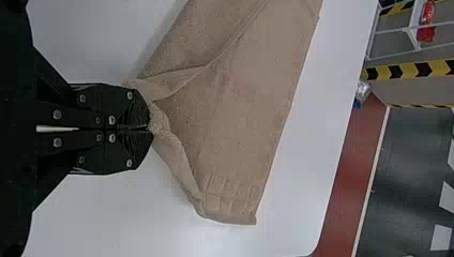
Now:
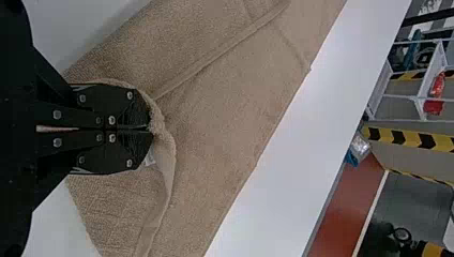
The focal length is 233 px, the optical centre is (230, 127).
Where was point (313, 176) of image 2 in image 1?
[334, 109]
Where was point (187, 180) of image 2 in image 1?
[246, 124]
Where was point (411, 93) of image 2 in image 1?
[403, 25]
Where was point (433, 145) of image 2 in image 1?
[429, 71]
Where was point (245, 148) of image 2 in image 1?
[281, 93]
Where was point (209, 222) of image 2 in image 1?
[266, 155]
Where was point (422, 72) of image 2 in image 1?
[411, 1]
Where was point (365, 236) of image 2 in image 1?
[377, 171]
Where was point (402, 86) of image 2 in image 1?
[392, 20]
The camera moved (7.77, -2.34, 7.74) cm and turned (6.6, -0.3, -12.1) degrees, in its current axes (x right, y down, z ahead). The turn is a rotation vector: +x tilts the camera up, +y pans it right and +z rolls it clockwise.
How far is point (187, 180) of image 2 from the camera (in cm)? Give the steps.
Same point in image 1: (246, 124)
Lens distortion: small
Without the rotation = (246, 124) rotated by (-6.6, 0.3, 12.1) degrees = (245, 154)
Shift in x = 245 − 187 = 58 px
Pixels from centre = 245 − 230 = 15 px
Depth = (focal length × move right − pixels from centre × move ahead) ÷ shift = (233 × 7.77 − 15 × 7.74) ÷ 58 = (1810.41 − 116.1) ÷ 58 = 1694.31 ÷ 58 = 29.2 cm
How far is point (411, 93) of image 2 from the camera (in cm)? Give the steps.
Same point in image 1: (403, 25)
Lens distortion: small
Without the rotation = (403, 25) rotated by (-6.6, 0.3, 12.1) degrees = (413, 92)
Shift in x = 413 − 411 = 2 px, too small to triangulate
Estimated depth ≈ 202.0 cm
